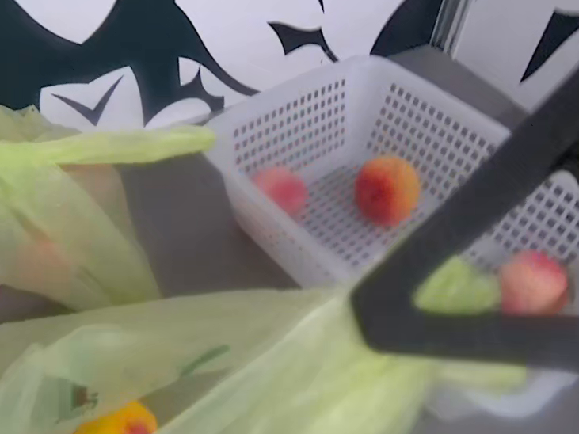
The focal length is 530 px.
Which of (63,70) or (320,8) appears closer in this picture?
(63,70)

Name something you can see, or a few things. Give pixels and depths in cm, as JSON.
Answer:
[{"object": "white basket", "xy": [294, 114], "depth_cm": 57.4}]

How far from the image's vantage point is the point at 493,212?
4.66 inches

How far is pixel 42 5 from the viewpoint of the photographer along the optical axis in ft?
1.72

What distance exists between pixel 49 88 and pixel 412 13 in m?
0.57

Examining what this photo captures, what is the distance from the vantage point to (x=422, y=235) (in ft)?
0.41

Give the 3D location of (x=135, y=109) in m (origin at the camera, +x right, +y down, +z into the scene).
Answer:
(-0.194, -0.125, 0.652)

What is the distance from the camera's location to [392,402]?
14.2 centimetres

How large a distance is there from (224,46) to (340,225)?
0.908 ft

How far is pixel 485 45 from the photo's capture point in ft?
2.95

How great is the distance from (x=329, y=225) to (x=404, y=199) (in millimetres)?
80

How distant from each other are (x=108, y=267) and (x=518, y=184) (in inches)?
14.07

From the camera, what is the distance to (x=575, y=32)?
0.79 m

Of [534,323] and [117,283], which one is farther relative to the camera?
[117,283]

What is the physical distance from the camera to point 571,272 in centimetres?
50.9

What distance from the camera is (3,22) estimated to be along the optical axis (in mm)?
509

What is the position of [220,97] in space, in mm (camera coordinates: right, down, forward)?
(-97, -152, 728)
